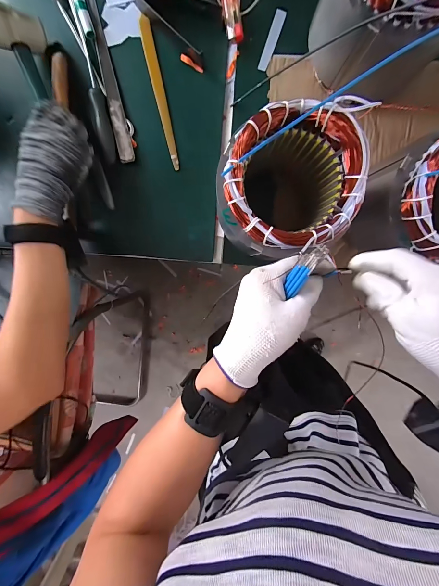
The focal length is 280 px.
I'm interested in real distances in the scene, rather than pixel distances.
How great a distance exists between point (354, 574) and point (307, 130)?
1.154 ft

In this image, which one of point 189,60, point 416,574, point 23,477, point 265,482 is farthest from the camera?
point 23,477

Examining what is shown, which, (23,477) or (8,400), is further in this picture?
(23,477)

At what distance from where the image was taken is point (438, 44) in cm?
31.2

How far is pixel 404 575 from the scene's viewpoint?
155 mm

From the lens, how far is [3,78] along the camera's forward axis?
0.469 meters

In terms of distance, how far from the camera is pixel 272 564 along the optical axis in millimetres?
157

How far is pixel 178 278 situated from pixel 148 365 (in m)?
0.423

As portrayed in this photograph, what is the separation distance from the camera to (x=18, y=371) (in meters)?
0.308

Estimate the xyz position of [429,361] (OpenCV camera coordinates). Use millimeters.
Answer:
(163, 53, 215)

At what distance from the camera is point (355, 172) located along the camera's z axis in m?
0.265

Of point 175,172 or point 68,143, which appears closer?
point 68,143

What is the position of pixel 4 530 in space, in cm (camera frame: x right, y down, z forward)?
(-42.0, 46.5, 53.5)

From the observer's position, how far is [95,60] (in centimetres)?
41.6

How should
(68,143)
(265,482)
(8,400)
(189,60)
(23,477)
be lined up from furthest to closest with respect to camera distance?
(23,477) → (189,60) → (68,143) → (8,400) → (265,482)

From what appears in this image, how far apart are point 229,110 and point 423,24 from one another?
0.770 feet

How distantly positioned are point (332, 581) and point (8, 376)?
34.1 cm

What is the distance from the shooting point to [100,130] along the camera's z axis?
0.410 meters

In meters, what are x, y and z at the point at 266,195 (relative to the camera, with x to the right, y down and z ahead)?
(0.072, -0.150, 0.425)

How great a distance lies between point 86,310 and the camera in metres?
0.736

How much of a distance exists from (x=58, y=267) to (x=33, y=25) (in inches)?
13.16

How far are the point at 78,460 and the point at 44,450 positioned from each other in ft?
0.505

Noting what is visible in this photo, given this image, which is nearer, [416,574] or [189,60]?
[416,574]
